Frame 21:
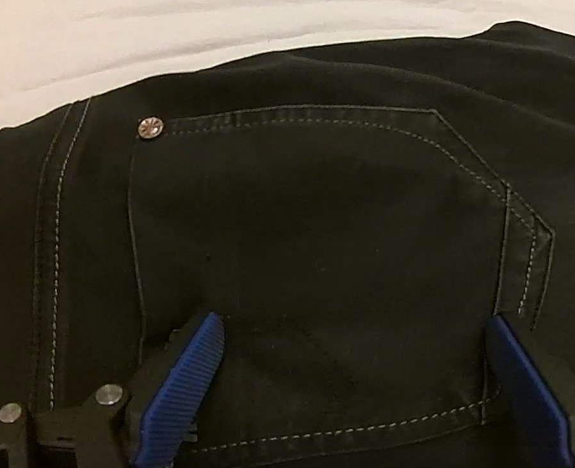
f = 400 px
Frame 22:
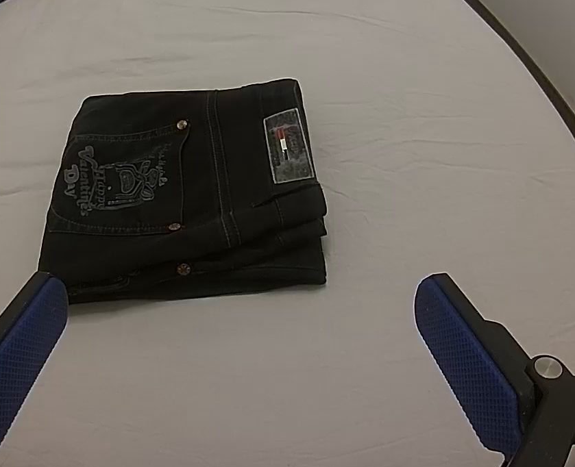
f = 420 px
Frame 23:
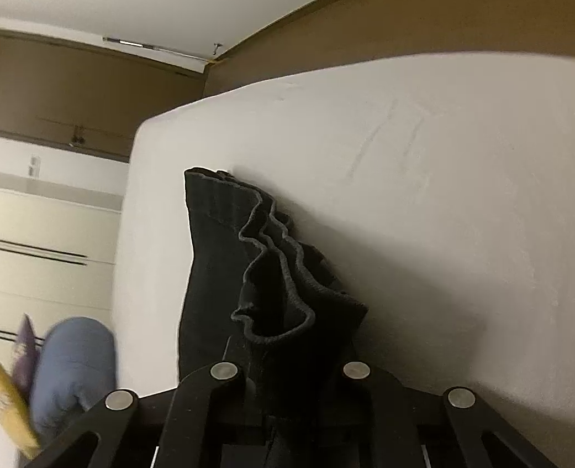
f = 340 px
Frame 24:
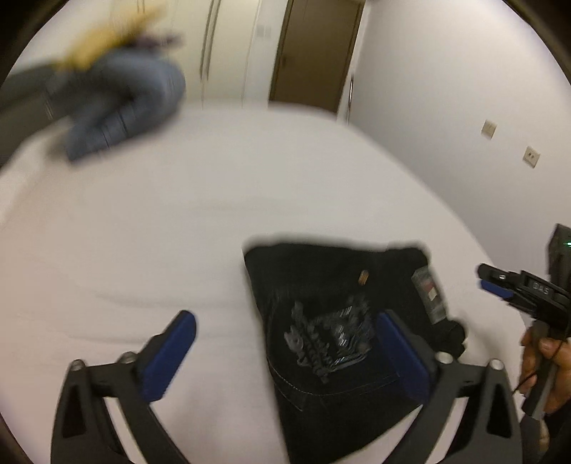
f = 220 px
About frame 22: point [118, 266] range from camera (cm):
31.0
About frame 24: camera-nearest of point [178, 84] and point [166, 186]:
point [166, 186]
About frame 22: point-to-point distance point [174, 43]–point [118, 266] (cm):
38.0
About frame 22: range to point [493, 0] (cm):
156.4
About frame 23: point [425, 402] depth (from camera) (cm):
7.4
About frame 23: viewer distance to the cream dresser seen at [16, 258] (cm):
199.5
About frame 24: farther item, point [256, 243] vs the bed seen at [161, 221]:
bed seen at [161, 221]
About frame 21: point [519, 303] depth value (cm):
12.2
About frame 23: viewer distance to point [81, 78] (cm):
217.2
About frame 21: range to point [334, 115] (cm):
15.0
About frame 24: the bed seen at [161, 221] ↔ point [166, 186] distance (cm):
11.0
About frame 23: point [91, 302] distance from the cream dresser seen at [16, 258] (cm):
71.0
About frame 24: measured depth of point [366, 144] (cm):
82.3
